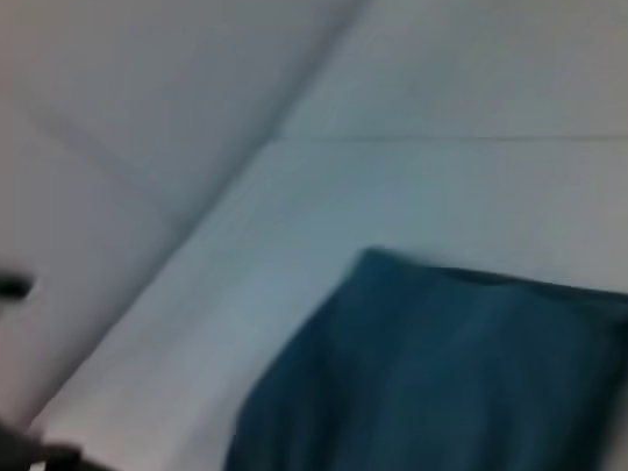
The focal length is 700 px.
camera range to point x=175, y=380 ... 678 mm
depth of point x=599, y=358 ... 385 mm
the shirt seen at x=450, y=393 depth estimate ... 446 mm
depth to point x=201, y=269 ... 812 mm
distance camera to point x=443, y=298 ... 506 mm
